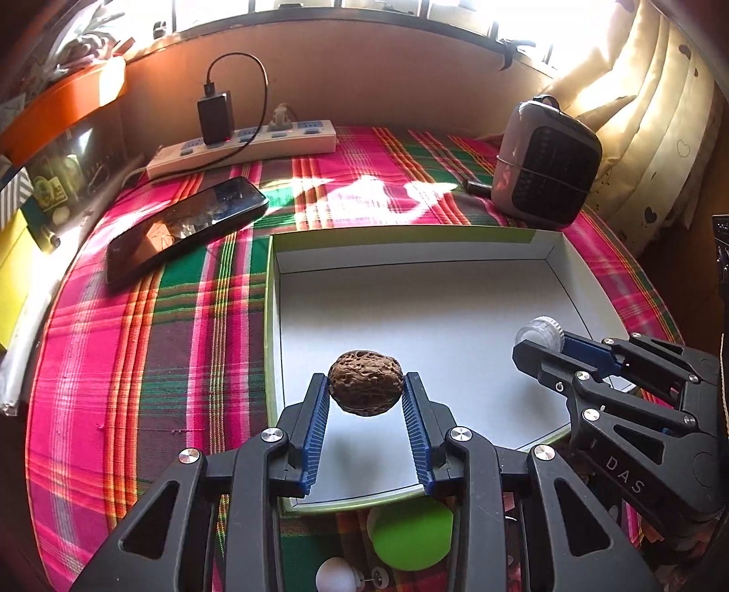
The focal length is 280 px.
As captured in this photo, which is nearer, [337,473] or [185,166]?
[337,473]

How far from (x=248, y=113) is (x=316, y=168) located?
0.773 ft

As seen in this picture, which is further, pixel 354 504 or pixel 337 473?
pixel 337 473

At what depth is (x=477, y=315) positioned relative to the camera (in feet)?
0.59

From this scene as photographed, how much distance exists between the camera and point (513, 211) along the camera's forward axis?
0.818 feet

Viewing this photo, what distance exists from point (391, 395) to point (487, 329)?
0.10 m

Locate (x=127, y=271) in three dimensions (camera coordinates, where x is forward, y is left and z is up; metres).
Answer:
(0.163, 0.188, 0.030)

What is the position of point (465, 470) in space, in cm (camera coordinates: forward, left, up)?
(6.2, -2.7, -4.2)

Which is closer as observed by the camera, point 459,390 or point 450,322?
point 459,390

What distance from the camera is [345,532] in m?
0.10

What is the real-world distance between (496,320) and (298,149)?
292 mm

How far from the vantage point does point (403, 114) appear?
406 millimetres

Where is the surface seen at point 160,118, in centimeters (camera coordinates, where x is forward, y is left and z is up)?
(30.7, 35.8, 33.6)

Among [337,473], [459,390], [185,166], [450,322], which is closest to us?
[337,473]

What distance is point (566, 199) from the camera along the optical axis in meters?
0.22

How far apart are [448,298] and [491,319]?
0.112 ft

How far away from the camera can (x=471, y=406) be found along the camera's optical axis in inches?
5.59

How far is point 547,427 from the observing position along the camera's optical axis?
0.14 m

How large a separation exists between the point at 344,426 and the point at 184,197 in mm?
284

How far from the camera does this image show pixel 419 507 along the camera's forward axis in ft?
0.28

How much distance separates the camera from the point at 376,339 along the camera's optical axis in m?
0.16

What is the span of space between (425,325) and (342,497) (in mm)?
110

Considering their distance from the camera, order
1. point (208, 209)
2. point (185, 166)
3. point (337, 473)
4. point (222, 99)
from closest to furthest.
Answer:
1. point (337, 473)
2. point (208, 209)
3. point (222, 99)
4. point (185, 166)
